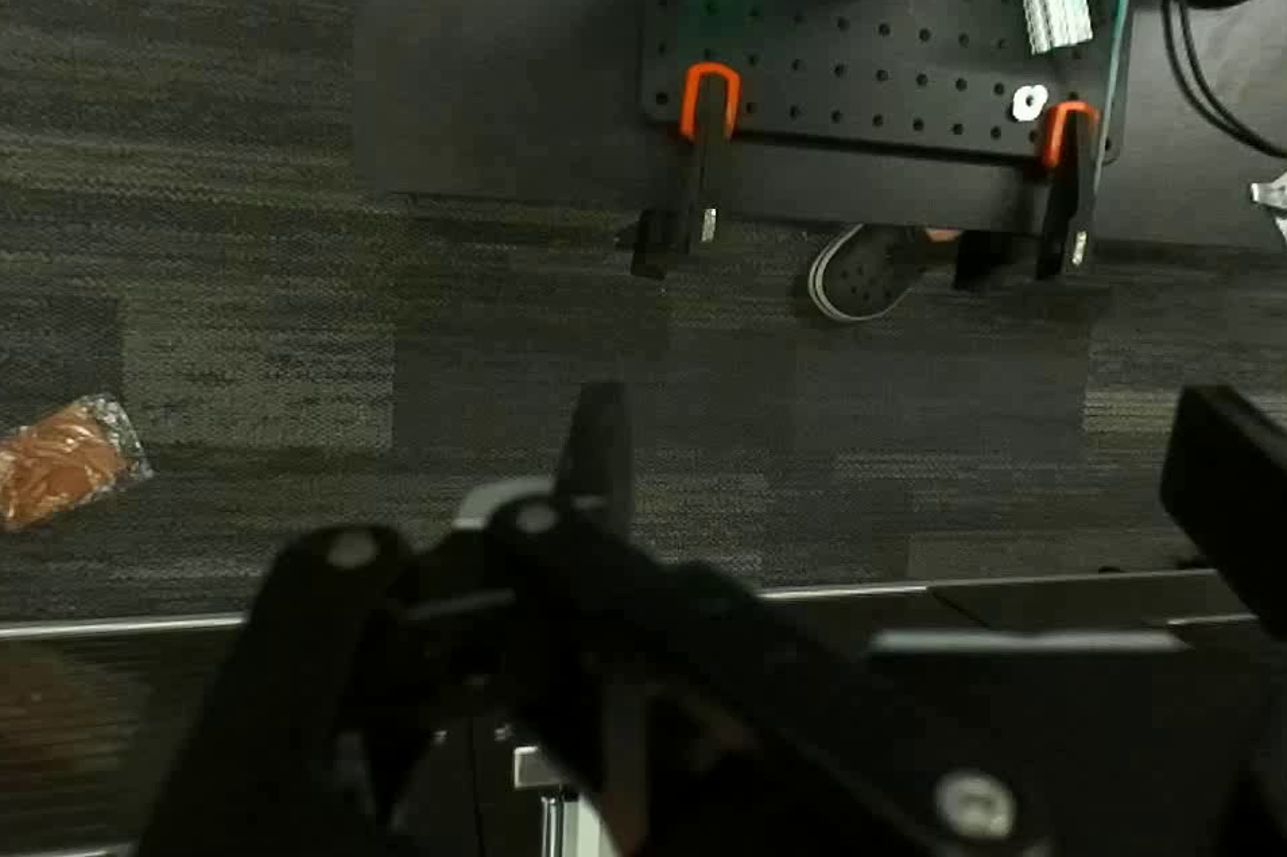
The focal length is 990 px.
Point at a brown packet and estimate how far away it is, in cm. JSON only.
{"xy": [55, 468], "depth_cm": 118.5}
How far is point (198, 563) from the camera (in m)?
1.24
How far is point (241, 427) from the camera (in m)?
1.24
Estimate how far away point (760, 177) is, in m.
0.59
